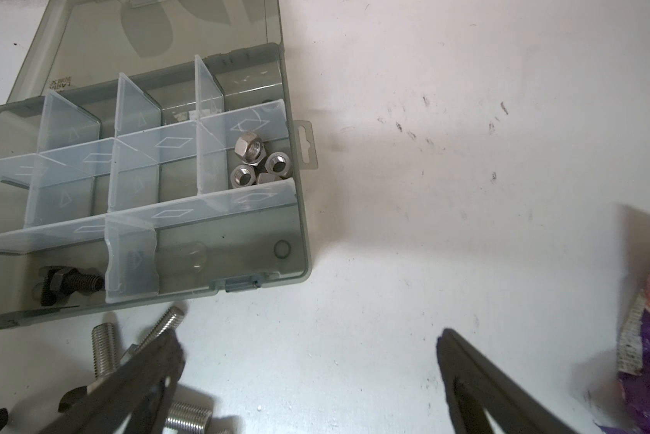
If someone said the camera shows the silver nuts near <256, 160> on the gripper's right, would you disagree or agree?
disagree
If the image were flipped only top to bottom, which side of the black screw near <68, 284> would the silver nuts near <256, 160> be on, left or right?
right
Which of the silver nuts near <256, 160> or the black screw near <68, 284> sits with a smaller gap to the image's lower border?
the black screw
In pixel coordinates with the origin at the top-left and y increasing downward, which has the larger y value: the silver nuts near <256, 160> or the black screw near <68, 284>?
the black screw
If the image is split into two equal columns numbered 0 and 1 from the left, which holds the black screw near <68, 284>, column 1 or column 0?
column 0
